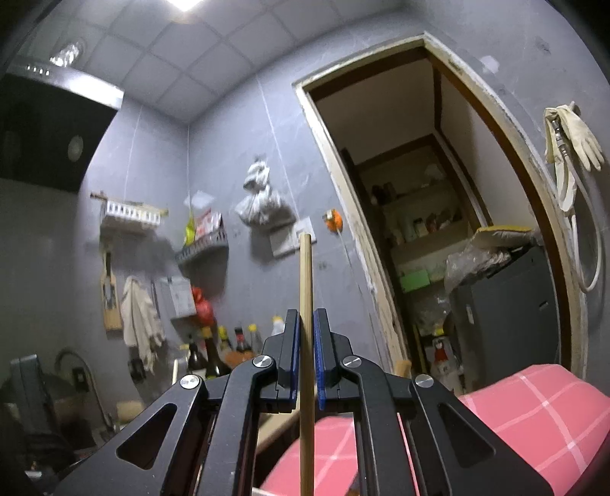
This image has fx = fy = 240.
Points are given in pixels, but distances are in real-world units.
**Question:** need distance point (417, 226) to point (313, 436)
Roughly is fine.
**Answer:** I get 201cm.

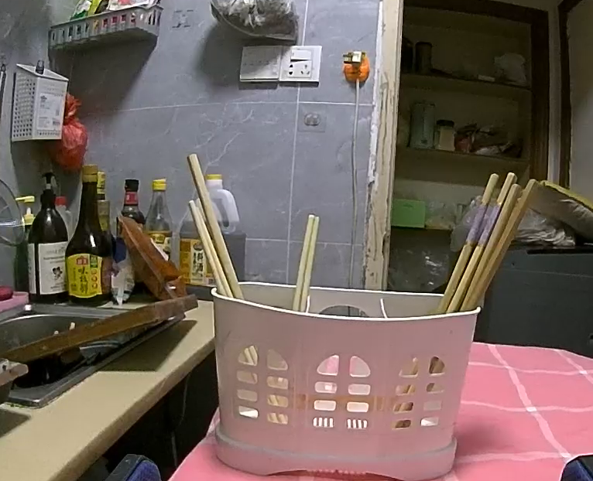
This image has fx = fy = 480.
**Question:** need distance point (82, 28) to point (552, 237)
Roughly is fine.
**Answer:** I get 145cm.

